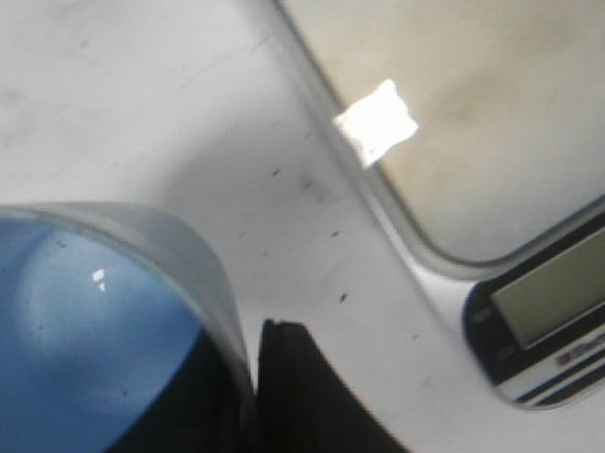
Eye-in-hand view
Query: Could you check which is nearer to the camera, the spot at pixel <302, 139> or the spot at pixel <390, 184>?
Result: spot at pixel <390, 184>
Query: between the spot at pixel <441, 160> and the spot at pixel <6, 390> which is further from camera
Result: spot at pixel <441, 160>
Query: Between the spot at pixel <189, 283> and the spot at pixel <554, 74>, which is at greater depth?
Result: spot at pixel <554, 74>
Query: how far is the spot at pixel <549, 13> from the spot at pixel <390, 184> in real life
(in inches)
Result: 2.5
Query: Estimate depth: the spot at pixel <549, 13>. (in inches)
Result: 7.8
Query: What is the true 3D distance from the spot at pixel <6, 390> to the spot at pixel <302, 139>, in inches?
Result: 5.1
Query: Judging from the image, how far is the spot at pixel <441, 160> from the spot at pixel <189, 283>, in inches?
Result: 3.8
